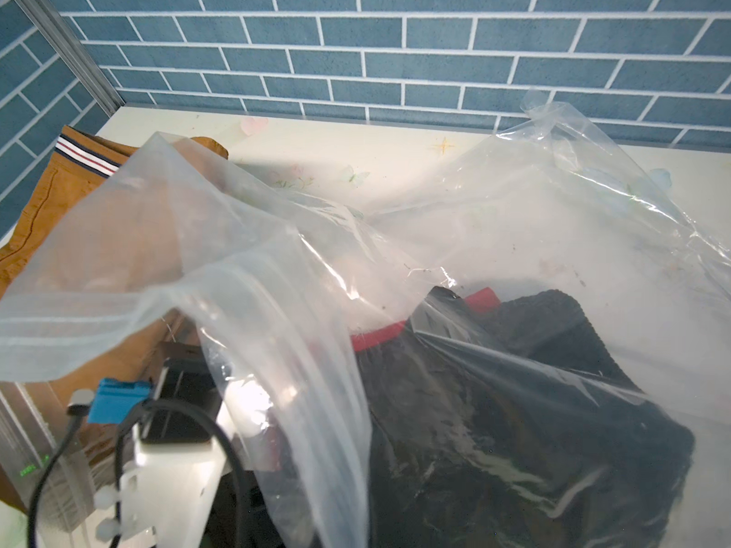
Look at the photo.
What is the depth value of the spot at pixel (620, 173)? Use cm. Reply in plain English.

As far as I can tell, the spot at pixel (620, 173) is 44.3 centimeters from the camera.

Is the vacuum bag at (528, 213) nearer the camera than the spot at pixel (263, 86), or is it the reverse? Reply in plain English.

Between the vacuum bag at (528, 213) and the spot at pixel (263, 86), the one closer to the camera is the vacuum bag at (528, 213).

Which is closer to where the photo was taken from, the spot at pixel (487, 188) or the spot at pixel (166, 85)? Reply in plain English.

Of the spot at pixel (166, 85) and the spot at pixel (487, 188), the one nearer the lens is the spot at pixel (487, 188).

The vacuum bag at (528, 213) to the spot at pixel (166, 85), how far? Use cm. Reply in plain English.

Going straight from the vacuum bag at (528, 213) to the spot at pixel (166, 85) covers 69.7 centimeters.

